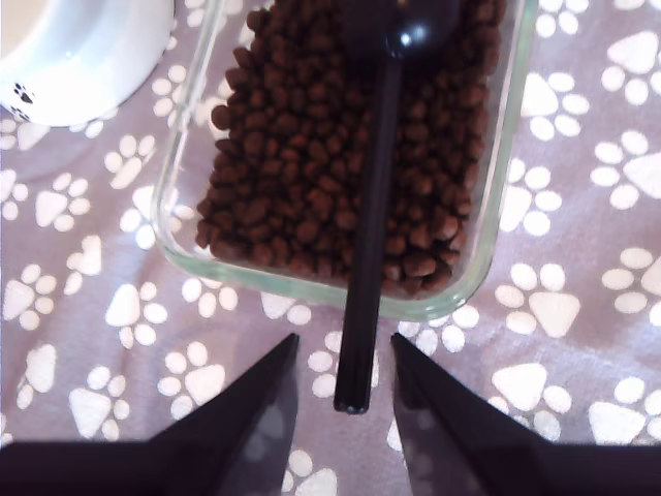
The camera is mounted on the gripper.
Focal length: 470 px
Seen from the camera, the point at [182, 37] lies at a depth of 25.3 cm.
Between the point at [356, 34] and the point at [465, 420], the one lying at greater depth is the point at [356, 34].
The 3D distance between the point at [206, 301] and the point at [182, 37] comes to 14.4 cm.
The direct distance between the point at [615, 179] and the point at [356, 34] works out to 12.2 cm.
